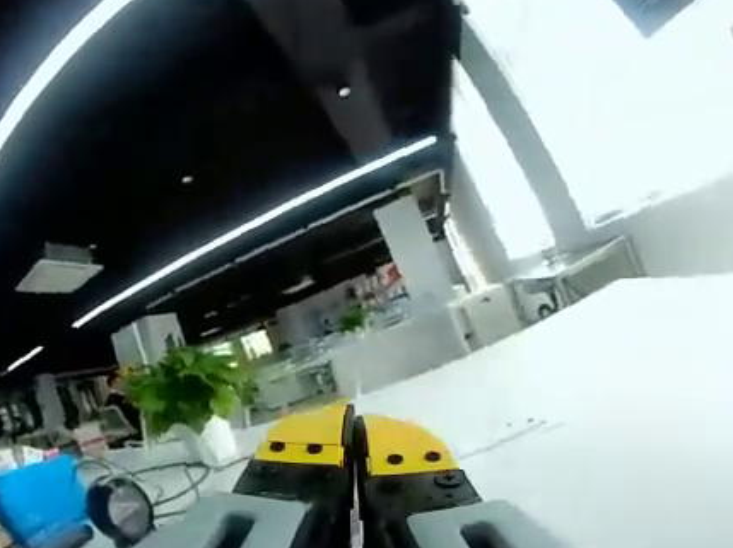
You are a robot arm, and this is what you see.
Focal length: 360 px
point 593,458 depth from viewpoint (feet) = 1
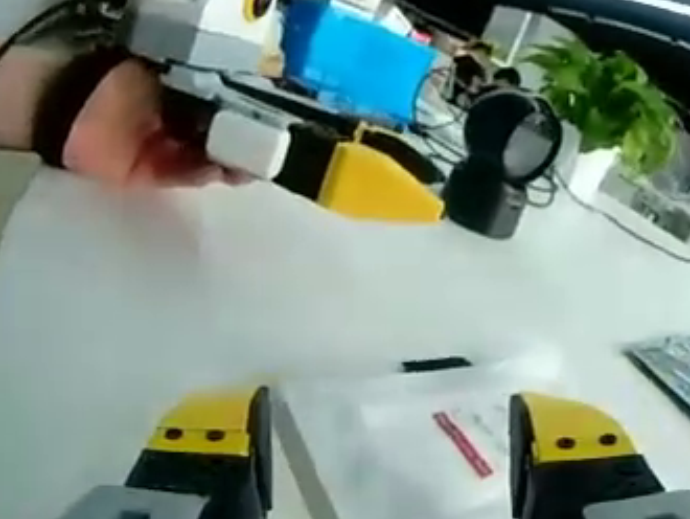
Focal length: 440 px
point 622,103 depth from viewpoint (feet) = 2
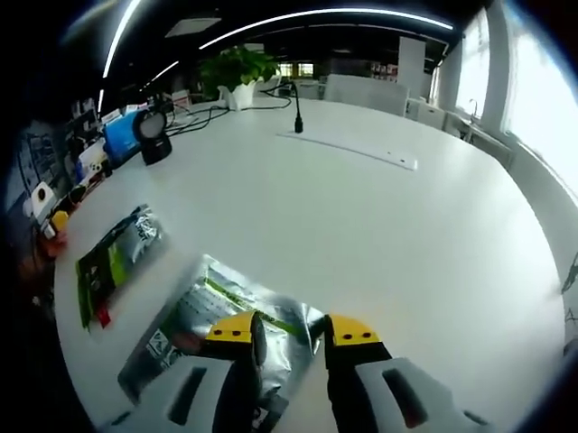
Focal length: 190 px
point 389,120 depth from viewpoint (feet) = 2
